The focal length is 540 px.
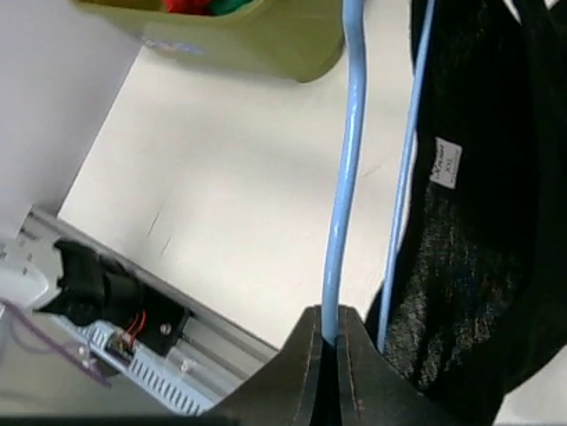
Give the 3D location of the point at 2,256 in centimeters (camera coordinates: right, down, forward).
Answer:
(-28.0, 4.4, 56.5)

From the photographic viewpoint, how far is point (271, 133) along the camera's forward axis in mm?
723

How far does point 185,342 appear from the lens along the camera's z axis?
0.686m

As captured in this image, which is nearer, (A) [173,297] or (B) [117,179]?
(A) [173,297]

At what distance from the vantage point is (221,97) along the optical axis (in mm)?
793

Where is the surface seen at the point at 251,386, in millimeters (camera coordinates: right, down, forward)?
(-5, 28, 88)

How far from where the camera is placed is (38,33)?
0.866 metres

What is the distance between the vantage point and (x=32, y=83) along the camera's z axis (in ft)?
2.891

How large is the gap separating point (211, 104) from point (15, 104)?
1.020 ft

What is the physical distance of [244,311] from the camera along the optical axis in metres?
0.657

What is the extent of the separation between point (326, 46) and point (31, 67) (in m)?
0.480

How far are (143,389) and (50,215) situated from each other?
367mm

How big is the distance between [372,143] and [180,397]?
1.263 feet

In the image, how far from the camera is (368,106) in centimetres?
65.6

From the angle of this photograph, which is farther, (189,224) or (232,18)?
(189,224)

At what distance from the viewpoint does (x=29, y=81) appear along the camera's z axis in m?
0.876

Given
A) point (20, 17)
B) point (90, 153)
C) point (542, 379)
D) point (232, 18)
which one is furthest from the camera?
point (90, 153)

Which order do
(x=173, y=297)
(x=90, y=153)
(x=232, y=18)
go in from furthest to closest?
(x=90, y=153), (x=173, y=297), (x=232, y=18)

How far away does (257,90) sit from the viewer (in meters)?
0.761

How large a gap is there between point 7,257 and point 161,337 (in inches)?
8.27

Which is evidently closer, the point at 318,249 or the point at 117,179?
the point at 318,249

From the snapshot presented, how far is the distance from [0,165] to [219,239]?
0.405 m

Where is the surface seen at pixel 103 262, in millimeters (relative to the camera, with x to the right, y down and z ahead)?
(-227, 64, 705)
